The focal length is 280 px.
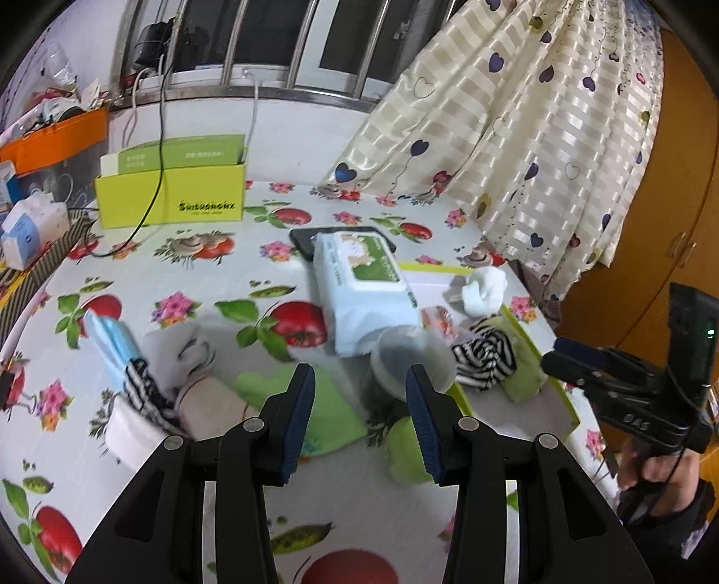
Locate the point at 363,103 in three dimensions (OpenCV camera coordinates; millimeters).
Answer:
(13, -419, 474)

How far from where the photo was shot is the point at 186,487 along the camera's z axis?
5.0cm

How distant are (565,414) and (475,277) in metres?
0.220

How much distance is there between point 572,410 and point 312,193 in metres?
0.604

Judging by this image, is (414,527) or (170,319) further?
(170,319)

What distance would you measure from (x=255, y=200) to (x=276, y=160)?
0.379ft

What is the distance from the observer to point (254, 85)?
40.3 cm

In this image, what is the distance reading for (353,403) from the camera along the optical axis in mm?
232

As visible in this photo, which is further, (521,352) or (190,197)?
(190,197)

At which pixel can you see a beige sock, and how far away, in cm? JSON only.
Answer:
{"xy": [211, 404], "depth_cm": 15.5}

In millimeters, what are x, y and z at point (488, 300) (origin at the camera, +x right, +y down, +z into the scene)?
(173, -1, 337)

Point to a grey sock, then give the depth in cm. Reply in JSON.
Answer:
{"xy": [179, 355], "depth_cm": 15.2}

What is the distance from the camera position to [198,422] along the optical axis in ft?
0.482

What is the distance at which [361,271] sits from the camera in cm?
26.7

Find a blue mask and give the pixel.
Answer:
(108,341)

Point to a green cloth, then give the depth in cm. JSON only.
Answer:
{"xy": [332, 404], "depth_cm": 21.8}

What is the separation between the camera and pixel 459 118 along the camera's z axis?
454 mm

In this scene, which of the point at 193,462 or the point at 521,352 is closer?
the point at 193,462

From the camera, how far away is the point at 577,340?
811 millimetres

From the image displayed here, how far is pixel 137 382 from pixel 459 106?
646 millimetres

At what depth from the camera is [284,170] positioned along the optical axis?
0.541 meters
